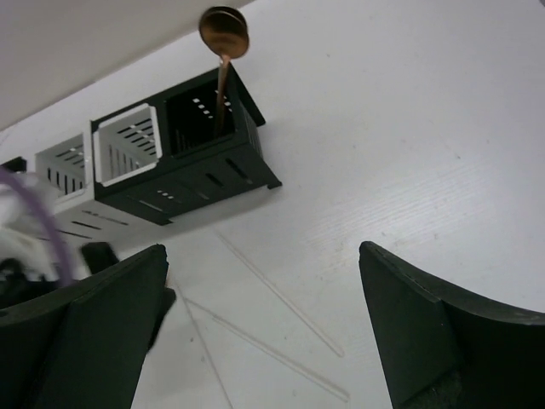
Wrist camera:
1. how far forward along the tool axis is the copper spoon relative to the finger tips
0.25 m.
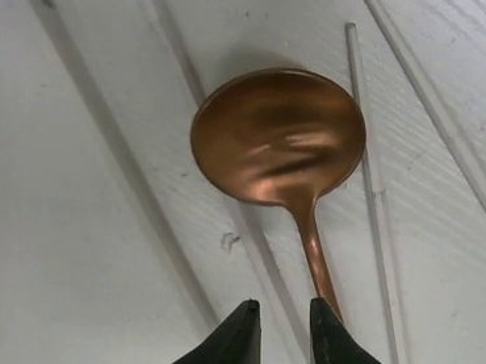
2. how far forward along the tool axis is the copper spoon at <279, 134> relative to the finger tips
0.03 m.
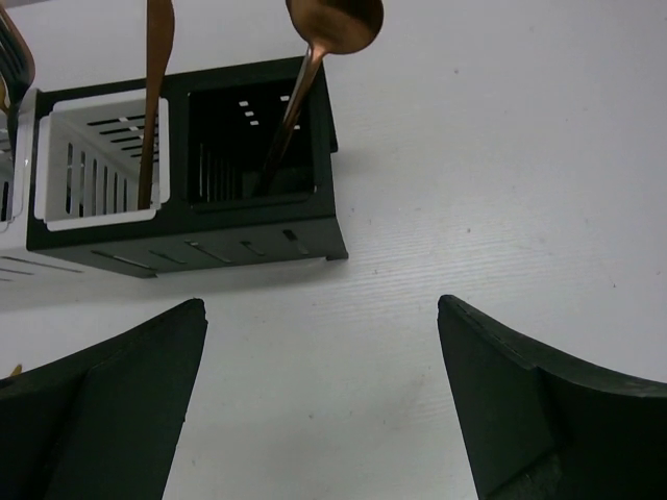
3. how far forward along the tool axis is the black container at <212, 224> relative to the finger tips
0.08 m.
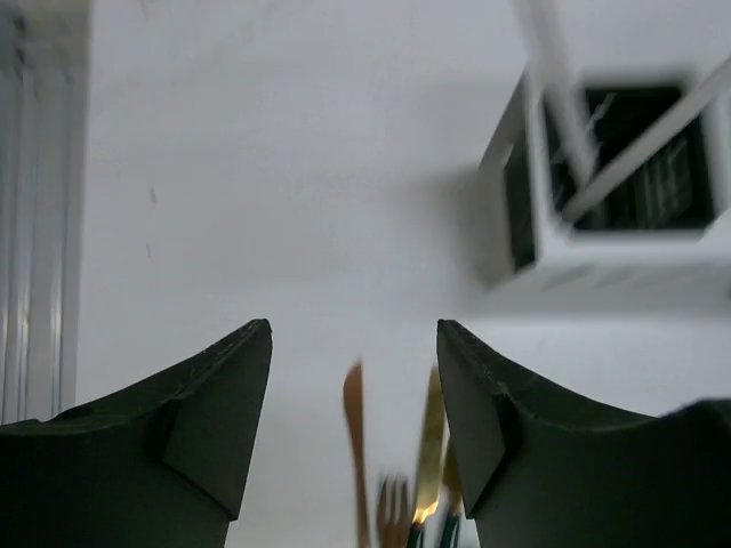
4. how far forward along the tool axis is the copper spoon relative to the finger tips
0.07 m.
